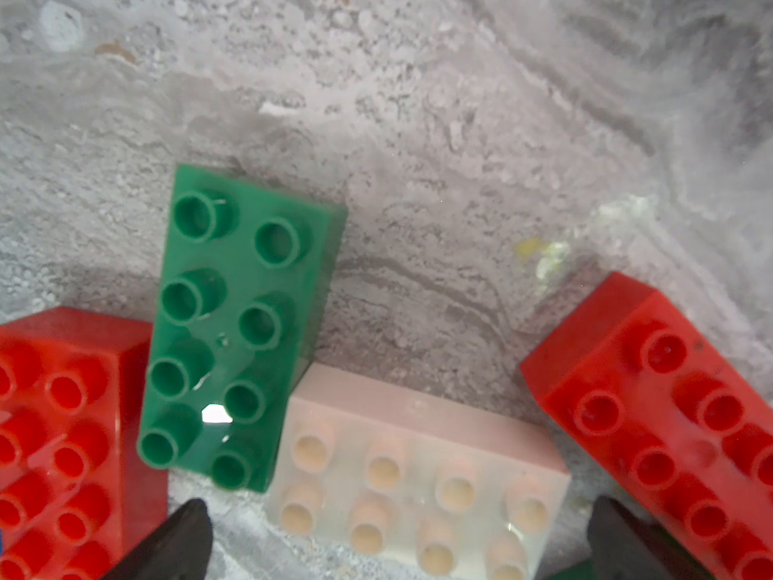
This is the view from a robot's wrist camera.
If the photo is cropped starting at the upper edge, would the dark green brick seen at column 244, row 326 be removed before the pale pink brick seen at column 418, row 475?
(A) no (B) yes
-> (B) yes
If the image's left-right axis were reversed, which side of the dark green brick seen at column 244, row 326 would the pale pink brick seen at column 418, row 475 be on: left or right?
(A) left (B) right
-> (A) left
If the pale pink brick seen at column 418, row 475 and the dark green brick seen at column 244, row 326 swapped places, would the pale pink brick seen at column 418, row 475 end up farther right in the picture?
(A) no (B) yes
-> (A) no
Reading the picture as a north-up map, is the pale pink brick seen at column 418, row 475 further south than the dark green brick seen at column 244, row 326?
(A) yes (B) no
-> (A) yes
